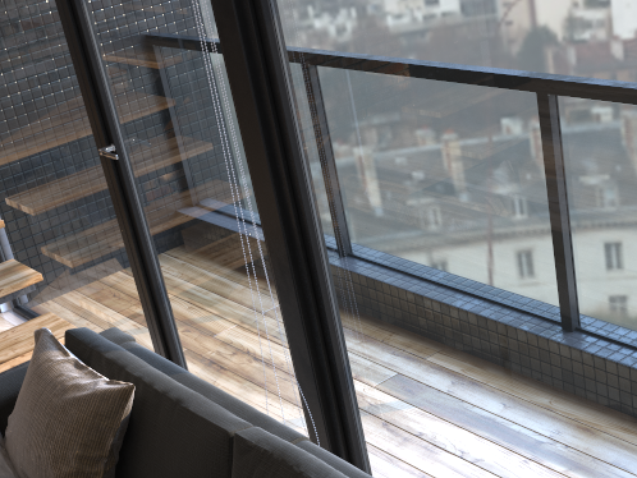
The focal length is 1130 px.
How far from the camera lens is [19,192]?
4.72 metres

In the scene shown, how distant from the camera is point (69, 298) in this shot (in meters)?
4.72

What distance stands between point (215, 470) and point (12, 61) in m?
2.21

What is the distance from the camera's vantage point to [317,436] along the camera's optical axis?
10.7 feet

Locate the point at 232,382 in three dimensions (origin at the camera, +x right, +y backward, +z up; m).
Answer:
(-0.29, -3.75, -0.48)

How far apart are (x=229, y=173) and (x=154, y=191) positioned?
1.76ft

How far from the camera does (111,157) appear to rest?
369 centimetres

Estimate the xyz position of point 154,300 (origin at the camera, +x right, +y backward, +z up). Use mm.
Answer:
(-574, -3984, -218)

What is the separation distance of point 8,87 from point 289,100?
1894 mm

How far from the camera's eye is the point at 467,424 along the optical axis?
2.71 m

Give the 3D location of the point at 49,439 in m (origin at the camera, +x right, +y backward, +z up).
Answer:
(-0.68, -2.87, -0.51)

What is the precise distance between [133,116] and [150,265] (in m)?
0.56

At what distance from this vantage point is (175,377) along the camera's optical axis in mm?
3078

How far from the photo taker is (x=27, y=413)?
117 inches

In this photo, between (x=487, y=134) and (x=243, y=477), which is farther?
(x=243, y=477)

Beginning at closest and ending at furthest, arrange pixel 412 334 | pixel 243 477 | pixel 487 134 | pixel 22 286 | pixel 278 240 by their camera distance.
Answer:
pixel 487 134 → pixel 243 477 → pixel 412 334 → pixel 278 240 → pixel 22 286

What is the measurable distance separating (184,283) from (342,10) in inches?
58.1

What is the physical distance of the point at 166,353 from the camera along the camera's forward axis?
405cm

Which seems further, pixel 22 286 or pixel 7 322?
pixel 7 322

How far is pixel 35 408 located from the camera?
294 centimetres

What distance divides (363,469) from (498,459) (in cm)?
65

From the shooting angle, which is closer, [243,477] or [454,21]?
[454,21]

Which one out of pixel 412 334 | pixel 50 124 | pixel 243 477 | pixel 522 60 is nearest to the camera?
pixel 522 60
